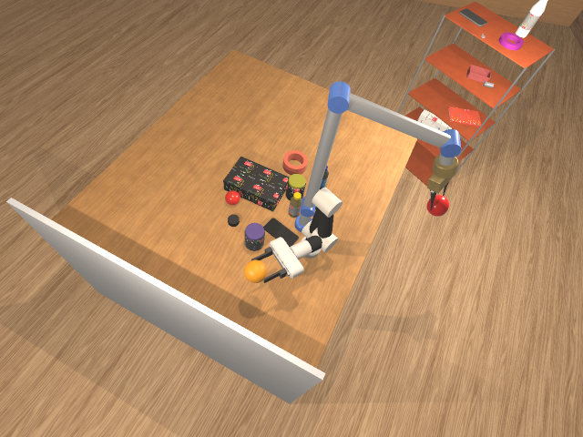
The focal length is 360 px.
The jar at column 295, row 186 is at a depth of 1.5 m.
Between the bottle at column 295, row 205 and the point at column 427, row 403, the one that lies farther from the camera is the point at column 427, row 403.
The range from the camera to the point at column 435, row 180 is 1.1 m.
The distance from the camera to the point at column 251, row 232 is 1.4 m.
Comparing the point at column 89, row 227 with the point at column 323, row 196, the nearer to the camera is the point at column 323, row 196.
